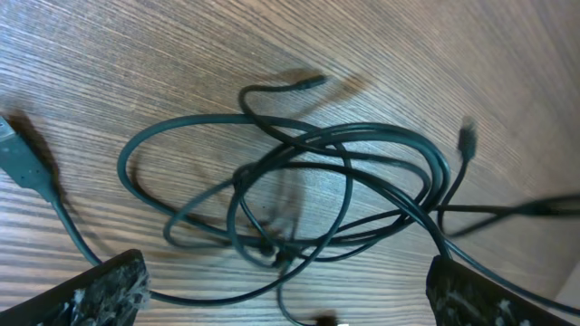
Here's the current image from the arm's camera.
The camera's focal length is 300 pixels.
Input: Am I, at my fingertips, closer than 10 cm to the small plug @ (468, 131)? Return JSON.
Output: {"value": false}
